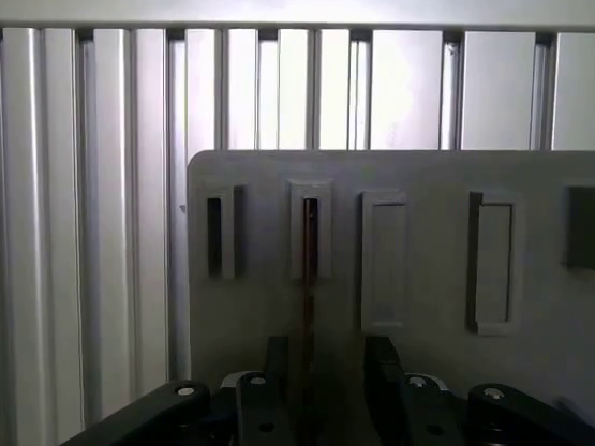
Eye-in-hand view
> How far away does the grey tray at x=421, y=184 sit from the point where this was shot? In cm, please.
17.5 cm
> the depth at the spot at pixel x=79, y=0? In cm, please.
17.8 cm
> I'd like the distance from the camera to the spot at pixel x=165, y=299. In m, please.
0.189 m
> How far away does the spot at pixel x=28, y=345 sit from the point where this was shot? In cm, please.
19.1 cm
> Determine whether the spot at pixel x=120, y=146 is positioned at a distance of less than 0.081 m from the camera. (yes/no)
no
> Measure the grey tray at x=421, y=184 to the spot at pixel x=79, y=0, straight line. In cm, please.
16.5 cm
